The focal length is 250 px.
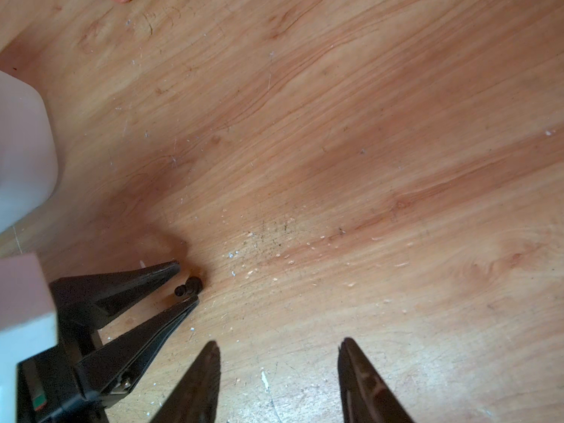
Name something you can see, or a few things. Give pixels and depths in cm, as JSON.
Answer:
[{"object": "storage box", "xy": [20, 152], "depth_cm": 24.7}]

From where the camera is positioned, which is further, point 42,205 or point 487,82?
point 42,205

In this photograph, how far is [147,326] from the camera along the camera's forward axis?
0.601ft

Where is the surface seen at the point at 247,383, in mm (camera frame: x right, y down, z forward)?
(-28, 131, 209)

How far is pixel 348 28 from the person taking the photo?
0.649 feet

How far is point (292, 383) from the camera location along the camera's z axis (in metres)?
0.198

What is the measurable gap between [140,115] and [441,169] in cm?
27.4

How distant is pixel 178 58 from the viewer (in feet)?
0.807

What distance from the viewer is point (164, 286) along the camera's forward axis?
23.8 centimetres

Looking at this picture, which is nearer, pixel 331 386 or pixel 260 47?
pixel 331 386

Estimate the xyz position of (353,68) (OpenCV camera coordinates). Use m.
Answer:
(0.055, -0.103, 0.195)

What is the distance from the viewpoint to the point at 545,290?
154 mm

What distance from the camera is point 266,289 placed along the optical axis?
20.8 cm

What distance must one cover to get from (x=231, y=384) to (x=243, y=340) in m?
0.036

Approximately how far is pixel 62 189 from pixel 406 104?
1.173 ft

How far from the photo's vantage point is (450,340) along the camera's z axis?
168 mm

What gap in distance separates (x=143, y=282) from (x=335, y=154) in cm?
17.8

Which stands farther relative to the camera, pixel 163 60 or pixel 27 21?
pixel 27 21
